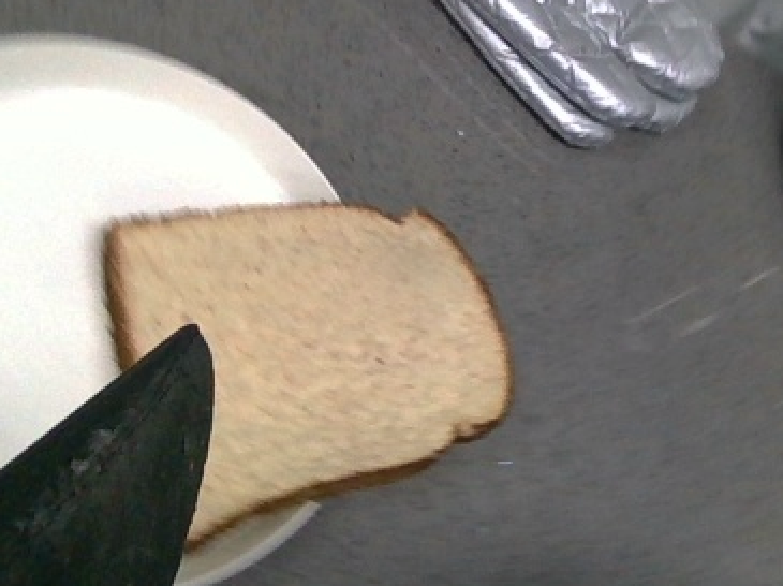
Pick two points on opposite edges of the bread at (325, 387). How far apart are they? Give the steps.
Real size: about 10.3 cm
Edge pixels: (265, 207), (358, 486)
Apparent size = sqrt((358 - 265)^2 + (486 - 207)^2) = 294 px
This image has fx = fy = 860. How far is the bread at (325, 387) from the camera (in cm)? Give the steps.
Depth = focal length * real size / apparent size = 860 * 10.3 / 294 = 30.1 cm
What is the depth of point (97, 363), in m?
0.27
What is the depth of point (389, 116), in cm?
41.0
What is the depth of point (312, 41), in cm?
40.2
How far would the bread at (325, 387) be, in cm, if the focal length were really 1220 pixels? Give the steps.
Depth = focal length * real size / apparent size = 1220 * 10.3 / 294 = 42.7 cm
